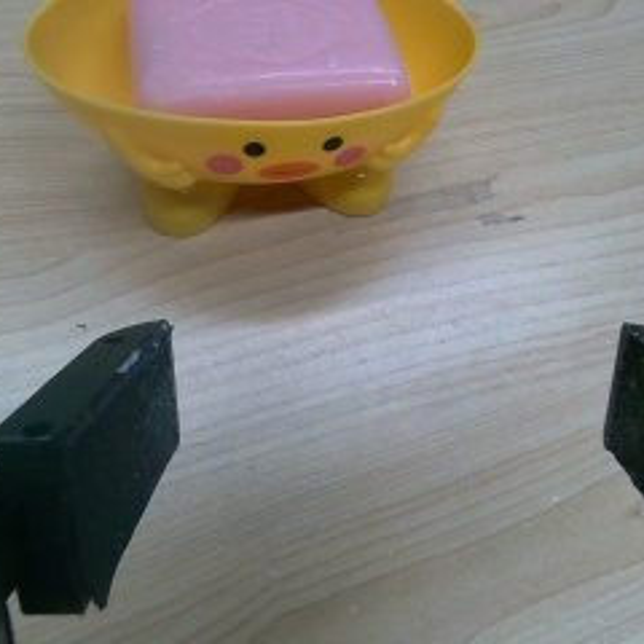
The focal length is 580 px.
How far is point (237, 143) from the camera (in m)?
0.149
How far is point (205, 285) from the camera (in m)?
0.187
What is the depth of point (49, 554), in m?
0.067
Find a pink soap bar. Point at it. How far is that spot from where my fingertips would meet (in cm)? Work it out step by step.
Where the fingertips would meet: pixel (385, 361), depth ≈ 11.4 cm
Pink soap bar: pixel (234, 60), depth ≈ 15.7 cm
Forward = object depth - fingertip depth = 15.7 - 11.4 = 4.3 cm
Right of the fingertips ≈ -3.7 cm
Down from the fingertips ≈ -7.8 cm
Total distance = sqrt(forward^2 + right^2 + down^2) = sqrt(4.3^2 + (-3.7)^2 + (-7.8)^2) = 9.6 cm
